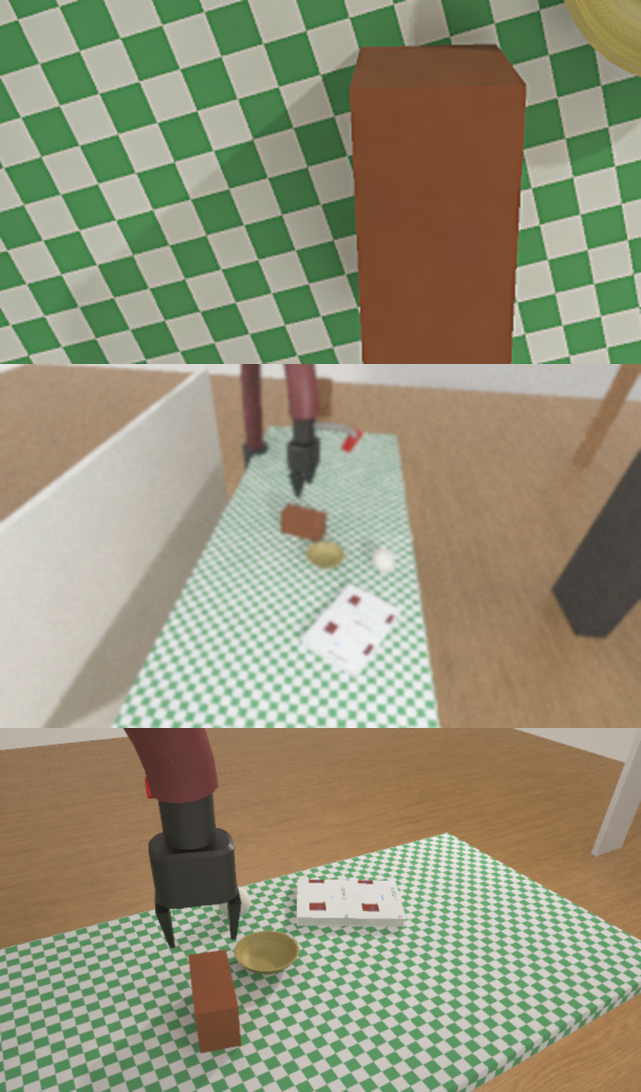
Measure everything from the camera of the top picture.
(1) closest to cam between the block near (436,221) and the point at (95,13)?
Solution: the block near (436,221)
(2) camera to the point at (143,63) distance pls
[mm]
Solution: I'd estimate 259 mm.
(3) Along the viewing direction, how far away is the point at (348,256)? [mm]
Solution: That's 278 mm.
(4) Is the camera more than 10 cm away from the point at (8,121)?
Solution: yes
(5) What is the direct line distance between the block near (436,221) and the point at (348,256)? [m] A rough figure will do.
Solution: approx 0.08 m
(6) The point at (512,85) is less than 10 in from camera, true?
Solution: yes
